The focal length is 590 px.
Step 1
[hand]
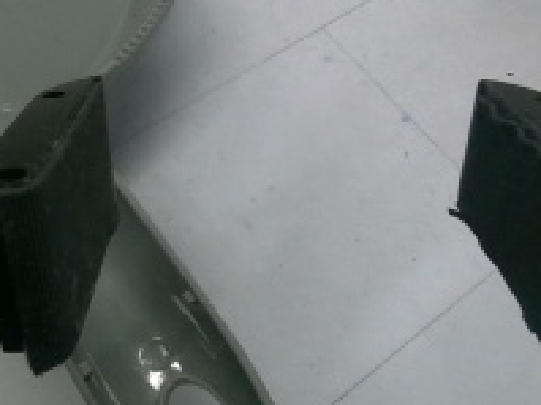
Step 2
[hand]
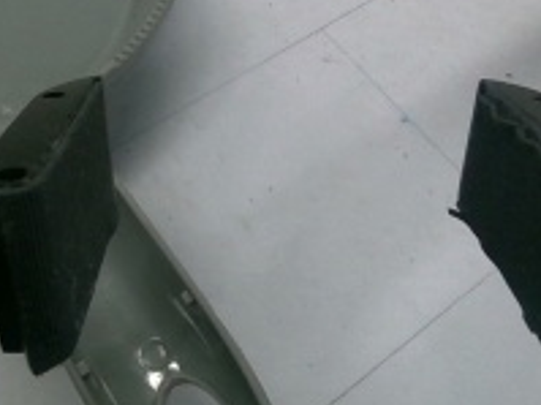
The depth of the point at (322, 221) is 169 mm.
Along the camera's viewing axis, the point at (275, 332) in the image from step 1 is 155 mm out.
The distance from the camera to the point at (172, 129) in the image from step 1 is 178 mm.
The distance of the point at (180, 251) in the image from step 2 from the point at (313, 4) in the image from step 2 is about 98 mm.
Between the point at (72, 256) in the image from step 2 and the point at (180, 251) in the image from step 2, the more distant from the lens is the point at (180, 251) in the image from step 2.
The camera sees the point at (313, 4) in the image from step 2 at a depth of 200 mm.
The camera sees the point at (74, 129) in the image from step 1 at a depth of 89 mm.
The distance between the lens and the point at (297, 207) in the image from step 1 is 169 mm.
